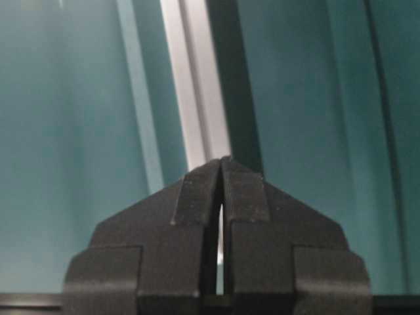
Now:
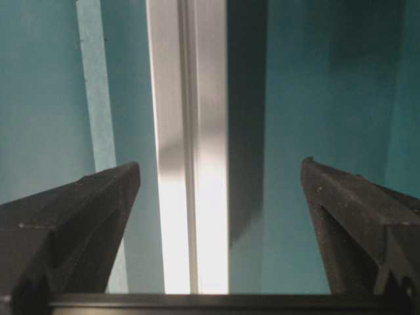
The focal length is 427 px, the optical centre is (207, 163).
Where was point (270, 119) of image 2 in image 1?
[259, 129]
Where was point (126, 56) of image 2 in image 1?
[162, 103]
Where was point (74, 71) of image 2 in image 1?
[130, 118]
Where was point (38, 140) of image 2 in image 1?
[110, 166]
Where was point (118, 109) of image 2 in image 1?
[159, 138]
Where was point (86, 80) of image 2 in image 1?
[138, 122]
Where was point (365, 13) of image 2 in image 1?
[306, 53]
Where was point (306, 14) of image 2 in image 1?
[269, 60]
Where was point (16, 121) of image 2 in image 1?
[95, 156]
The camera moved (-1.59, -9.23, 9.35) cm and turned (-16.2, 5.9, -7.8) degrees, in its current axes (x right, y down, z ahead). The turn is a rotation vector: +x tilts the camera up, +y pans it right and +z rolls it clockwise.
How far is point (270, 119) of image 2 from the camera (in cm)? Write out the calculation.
Match in image 1: (259, 129)
Lens distortion: small
With the camera's turn undone = (259, 129) rotated by (16.2, -5.9, 7.8) degrees = (229, 7)
Parallax in y = 7 - 119 = -112 px
Pixels from centre = 7 - 163 = -156 px
Depth = (focal length * move down - pixels from centre * move ahead) / parallax = (427 * (-9.23) - (-156) * 9.35) / (-112) = (-3941.21 - (-1458.6)) / (-112) = -2482.61 / (-112) = 22.2 cm
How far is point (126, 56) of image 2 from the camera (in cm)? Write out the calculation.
Match in image 1: (162, 103)
Lens distortion: small
With the camera's turn undone = (162, 103) rotated by (16.2, -5.9, 7.8) degrees = (129, -40)
Parallax in y = -40 - 56 = -96 px
Pixels from centre = -40 - 163 = -203 px
Depth = (focal length * move down - pixels from centre * move ahead) / parallax = (427 * (-9.23) - (-203) * 9.35) / (-96) = (-3941.21 - (-1898.05)) / (-96) = -2043.16 / (-96) = 21.3 cm
